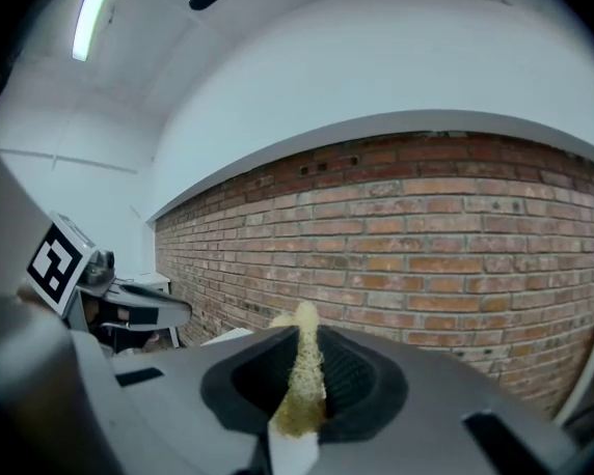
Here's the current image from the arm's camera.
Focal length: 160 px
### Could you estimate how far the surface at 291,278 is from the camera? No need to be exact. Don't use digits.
five hundred eighty-three millimetres

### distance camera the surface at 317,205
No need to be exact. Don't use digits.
five hundred forty-eight millimetres

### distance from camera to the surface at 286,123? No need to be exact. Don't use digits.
four hundred sixty-nine millimetres

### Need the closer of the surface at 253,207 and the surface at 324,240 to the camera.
the surface at 324,240

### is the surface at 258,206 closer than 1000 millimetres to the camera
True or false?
true

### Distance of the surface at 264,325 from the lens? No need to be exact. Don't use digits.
six hundred forty-two millimetres

